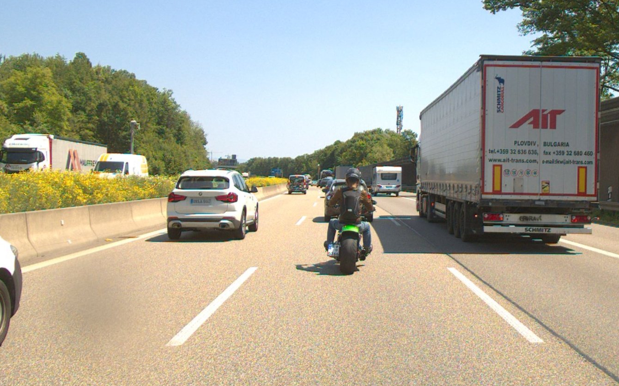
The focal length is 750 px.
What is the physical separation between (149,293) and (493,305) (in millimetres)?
4485

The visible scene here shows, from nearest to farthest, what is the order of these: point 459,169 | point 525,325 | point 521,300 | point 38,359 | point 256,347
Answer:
point 38,359
point 256,347
point 525,325
point 521,300
point 459,169

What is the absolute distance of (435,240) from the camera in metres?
18.3

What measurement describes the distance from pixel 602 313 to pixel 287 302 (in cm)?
373

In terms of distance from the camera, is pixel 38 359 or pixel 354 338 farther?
pixel 354 338

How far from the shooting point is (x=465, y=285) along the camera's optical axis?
10636 millimetres

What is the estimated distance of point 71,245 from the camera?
16.1 m

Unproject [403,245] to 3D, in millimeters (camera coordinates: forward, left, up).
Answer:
(17134, -2182, -1153)

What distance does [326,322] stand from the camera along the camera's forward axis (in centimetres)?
793

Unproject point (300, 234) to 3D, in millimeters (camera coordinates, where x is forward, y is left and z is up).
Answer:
(20457, 236, -1079)

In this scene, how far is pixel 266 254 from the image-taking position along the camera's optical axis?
49.7ft

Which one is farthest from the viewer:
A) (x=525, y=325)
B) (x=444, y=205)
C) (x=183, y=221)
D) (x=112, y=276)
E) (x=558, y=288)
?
(x=444, y=205)

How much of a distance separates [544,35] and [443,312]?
57.9m

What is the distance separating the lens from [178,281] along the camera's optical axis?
37.0 feet

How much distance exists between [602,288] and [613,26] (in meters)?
42.6

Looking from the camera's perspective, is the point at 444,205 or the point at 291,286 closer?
the point at 291,286

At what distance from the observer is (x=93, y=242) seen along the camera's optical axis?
688 inches

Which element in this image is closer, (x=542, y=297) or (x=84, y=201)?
(x=542, y=297)

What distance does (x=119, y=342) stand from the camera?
6.96 metres

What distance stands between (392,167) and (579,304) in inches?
2237

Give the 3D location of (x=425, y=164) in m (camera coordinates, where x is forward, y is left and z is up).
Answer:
(27.92, -4.37, 1.03)

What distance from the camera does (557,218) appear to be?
50.4 feet

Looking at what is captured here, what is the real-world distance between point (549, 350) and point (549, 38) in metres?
59.2
